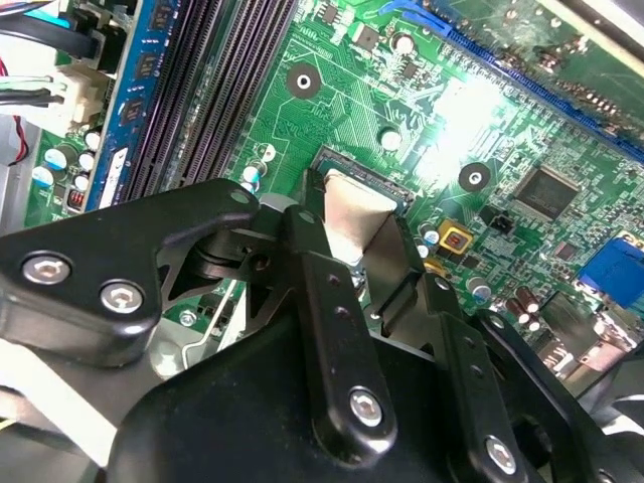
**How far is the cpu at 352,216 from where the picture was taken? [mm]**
155

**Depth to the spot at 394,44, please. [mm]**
135

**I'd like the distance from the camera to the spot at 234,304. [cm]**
18.2

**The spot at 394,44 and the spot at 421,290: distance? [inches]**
3.3

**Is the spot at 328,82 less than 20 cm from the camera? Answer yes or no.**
yes

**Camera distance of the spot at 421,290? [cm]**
11.9

